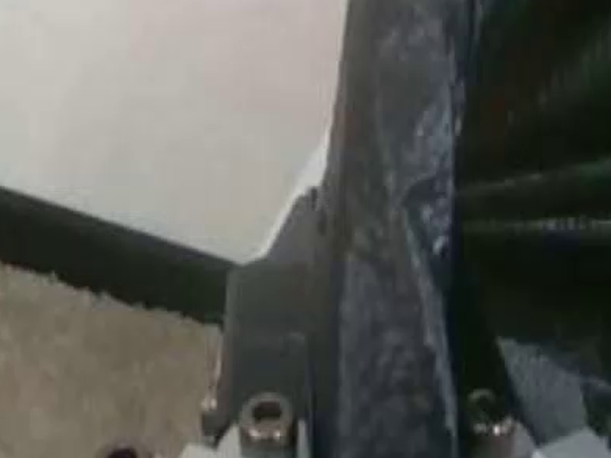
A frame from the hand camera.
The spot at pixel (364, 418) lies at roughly 0.10 m from the camera.
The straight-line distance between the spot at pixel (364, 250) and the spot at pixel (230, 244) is 0.47 m.
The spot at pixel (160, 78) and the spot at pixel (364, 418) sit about 0.40 m from each other.
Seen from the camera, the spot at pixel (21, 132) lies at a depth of 0.50 m.
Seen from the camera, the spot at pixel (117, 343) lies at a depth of 0.57 m.
